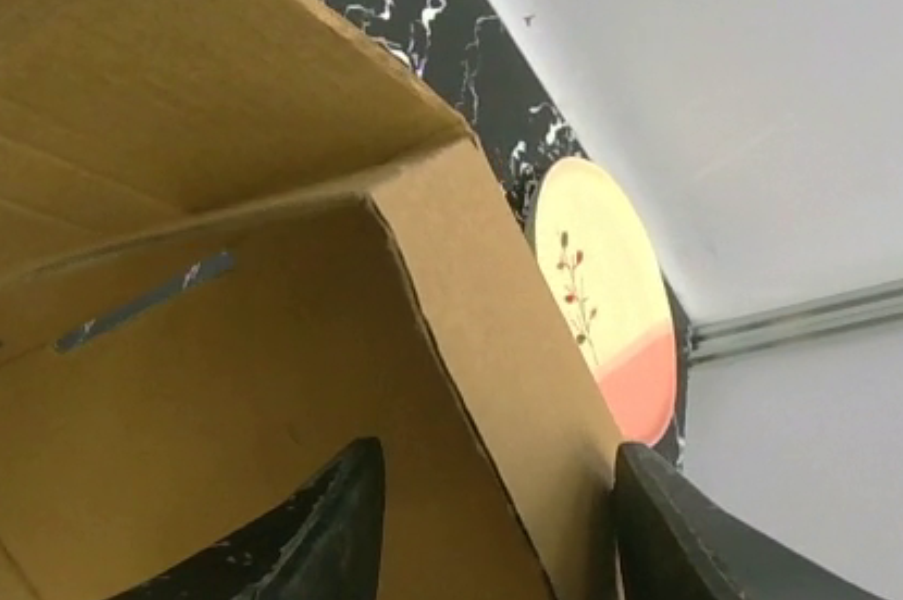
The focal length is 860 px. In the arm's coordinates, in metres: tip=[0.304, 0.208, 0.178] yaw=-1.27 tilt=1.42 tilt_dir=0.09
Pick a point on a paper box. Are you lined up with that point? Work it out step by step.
Paper box: pixel (194, 405)
Spot straight below the gripper: (496, 459)
Error right in the picture: about -0.010 m
Error up in the picture: about 0.024 m
Picture right, in the arm's axes = (cos(yaw), sin(yaw)) = (cos(-1.27), sin(-1.27)) = (0.296, -0.955)
Picture up, in the arm's axes = (-sin(yaw), cos(yaw)) = (0.955, 0.296)
Move = error right * picture right + error up * picture up = -0.010 * (0.296, -0.955) + 0.024 * (0.955, 0.296) = (0.020, 0.017) m
Target = tip + move = (0.304, 0.208) + (0.020, 0.017) = (0.324, 0.225) m
Distance to move = sqrt(0.020^2 + 0.017^2) = 0.026 m
Lined up (within 0.02 m)? 0.026 >= 0.02, so no
